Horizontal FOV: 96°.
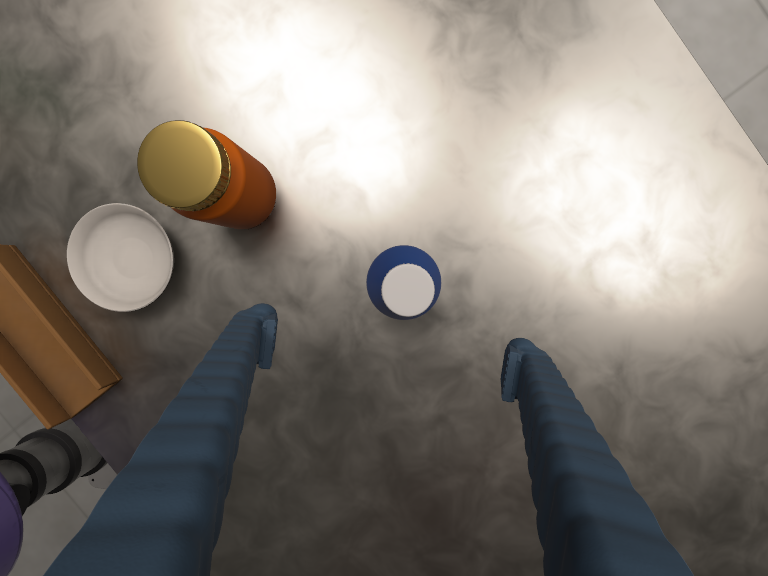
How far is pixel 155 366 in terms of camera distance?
17.92 inches

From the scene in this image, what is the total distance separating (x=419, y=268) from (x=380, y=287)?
0.054m

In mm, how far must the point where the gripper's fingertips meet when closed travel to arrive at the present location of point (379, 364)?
157

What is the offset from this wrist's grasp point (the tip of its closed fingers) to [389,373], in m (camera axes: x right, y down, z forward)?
(0.003, 0.059, 0.149)

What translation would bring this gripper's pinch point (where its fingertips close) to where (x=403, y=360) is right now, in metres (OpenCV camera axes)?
(0.021, 0.042, 0.148)

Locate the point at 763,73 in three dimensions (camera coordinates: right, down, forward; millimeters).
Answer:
(1268, -717, 1160)

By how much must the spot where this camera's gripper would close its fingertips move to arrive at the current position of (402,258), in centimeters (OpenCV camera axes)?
(1.0, -7.4, -3.0)

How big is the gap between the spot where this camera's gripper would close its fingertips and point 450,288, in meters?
0.168

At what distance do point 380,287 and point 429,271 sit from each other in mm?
41

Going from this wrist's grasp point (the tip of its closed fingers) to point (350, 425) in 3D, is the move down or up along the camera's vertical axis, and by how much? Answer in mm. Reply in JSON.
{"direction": "down", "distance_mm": 129}

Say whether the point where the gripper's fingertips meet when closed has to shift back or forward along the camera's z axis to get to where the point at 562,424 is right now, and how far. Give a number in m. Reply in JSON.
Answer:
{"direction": "back", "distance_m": 0.160}

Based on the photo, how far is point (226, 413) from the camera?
113 millimetres

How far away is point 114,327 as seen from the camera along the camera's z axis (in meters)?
0.453

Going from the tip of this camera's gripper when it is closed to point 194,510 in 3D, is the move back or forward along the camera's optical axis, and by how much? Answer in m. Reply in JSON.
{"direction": "back", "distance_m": 0.227}

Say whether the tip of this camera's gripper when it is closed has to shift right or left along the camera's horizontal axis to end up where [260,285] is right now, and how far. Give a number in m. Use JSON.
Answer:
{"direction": "left", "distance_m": 0.162}

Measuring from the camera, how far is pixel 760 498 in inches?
17.62

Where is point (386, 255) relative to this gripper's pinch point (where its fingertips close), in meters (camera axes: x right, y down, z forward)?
(-0.002, -0.078, -0.012)

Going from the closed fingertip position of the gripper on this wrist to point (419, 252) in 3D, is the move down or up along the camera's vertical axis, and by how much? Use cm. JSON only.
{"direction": "up", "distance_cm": 8.1}

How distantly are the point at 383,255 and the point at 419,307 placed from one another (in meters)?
0.084

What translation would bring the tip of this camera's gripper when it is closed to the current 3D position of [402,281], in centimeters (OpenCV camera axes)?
(0.7, -5.5, -8.0)
